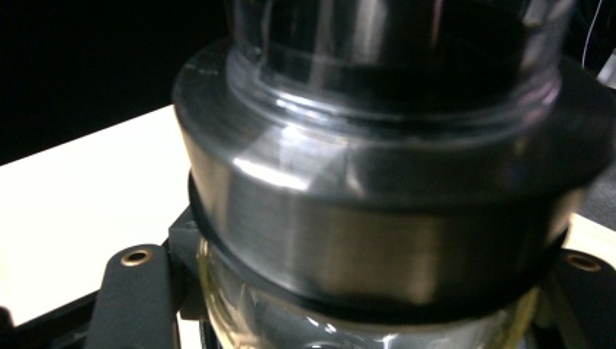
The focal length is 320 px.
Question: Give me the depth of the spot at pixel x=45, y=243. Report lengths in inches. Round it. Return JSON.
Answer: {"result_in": 11}

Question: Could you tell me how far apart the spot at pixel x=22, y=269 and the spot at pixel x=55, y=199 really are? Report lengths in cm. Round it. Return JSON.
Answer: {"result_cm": 8}

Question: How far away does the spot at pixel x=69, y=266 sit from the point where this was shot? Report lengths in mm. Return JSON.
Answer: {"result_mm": 266}

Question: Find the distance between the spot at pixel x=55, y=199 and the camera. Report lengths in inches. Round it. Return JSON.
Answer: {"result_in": 13}

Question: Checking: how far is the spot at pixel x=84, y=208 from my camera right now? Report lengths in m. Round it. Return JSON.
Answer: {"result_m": 0.31}

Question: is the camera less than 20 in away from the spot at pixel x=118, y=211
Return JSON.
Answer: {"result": true}

